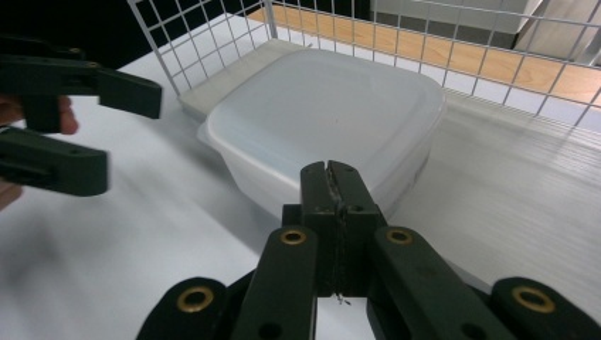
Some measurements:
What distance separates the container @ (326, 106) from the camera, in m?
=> 0.186 m.
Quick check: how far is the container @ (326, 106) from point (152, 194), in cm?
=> About 17.8 cm apart.
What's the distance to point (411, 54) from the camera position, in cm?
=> That's 38.8 cm.
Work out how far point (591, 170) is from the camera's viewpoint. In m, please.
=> Close to 0.201 m.
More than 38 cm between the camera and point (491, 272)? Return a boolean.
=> false
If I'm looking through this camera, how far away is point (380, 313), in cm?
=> 6.9 cm, roughly.
